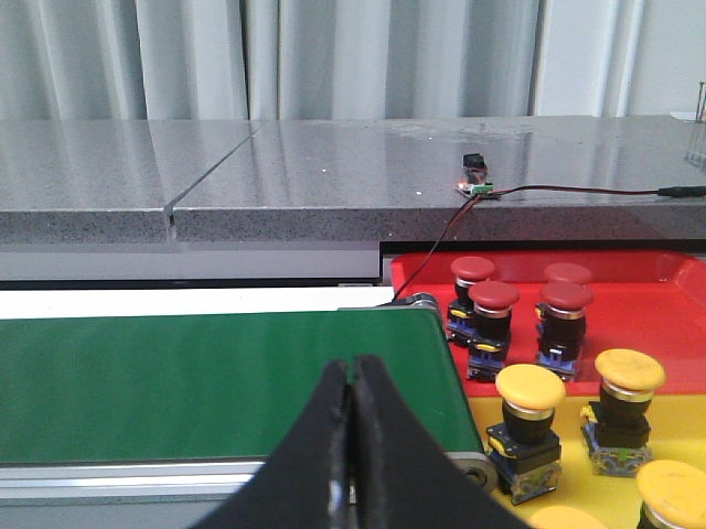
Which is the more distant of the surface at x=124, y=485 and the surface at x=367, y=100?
The surface at x=367, y=100.
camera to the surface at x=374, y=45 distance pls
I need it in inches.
About 45.9 inches.
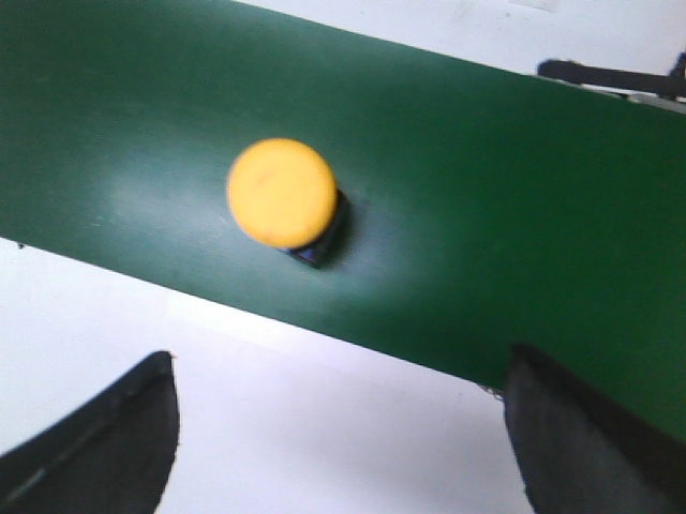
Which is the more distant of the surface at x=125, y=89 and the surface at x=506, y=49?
The surface at x=506, y=49.
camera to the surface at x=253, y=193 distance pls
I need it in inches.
About 6.6 inches.
